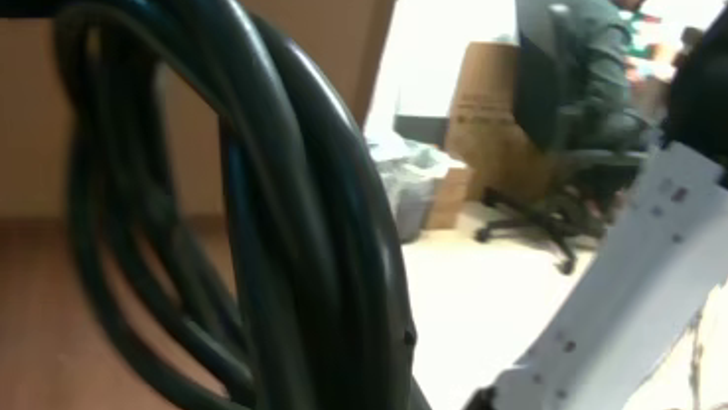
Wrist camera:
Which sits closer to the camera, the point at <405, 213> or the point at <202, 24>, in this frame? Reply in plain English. The point at <202, 24> sits closer.
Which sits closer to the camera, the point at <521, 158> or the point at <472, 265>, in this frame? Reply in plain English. The point at <472, 265> sits closer.
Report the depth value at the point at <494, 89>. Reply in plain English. Roughly 2.71 m from the viewpoint.
